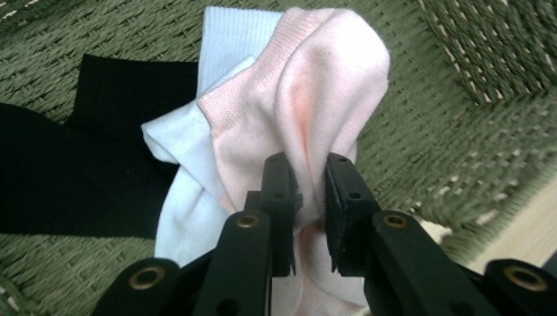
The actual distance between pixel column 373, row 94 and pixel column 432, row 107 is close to 17.7cm.
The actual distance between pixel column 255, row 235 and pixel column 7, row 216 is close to 19.5cm.
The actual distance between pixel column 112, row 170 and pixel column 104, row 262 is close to 6.8cm.
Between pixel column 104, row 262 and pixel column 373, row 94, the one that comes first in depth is pixel column 373, row 94.
